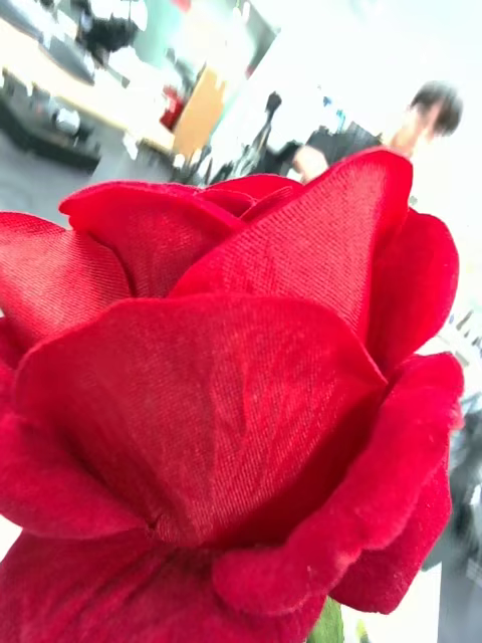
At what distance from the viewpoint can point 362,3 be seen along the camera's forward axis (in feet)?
12.01

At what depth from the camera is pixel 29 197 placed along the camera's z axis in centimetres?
266.7

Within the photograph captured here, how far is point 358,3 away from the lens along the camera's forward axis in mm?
3685

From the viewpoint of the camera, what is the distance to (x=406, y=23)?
3.43 metres

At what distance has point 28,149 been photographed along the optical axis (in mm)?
3041

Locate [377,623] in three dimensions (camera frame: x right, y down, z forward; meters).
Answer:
(0.226, 0.495, 0.639)

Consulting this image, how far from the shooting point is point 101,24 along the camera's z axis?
2.79 metres

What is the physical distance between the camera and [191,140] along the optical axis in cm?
535.6

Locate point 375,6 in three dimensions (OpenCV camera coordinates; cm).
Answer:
(125.2, -290.5, 358.3)

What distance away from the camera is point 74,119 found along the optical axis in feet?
10.42

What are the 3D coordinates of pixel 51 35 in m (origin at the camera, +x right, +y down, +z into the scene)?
(-0.291, -0.446, 0.606)

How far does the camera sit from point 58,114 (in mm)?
3078
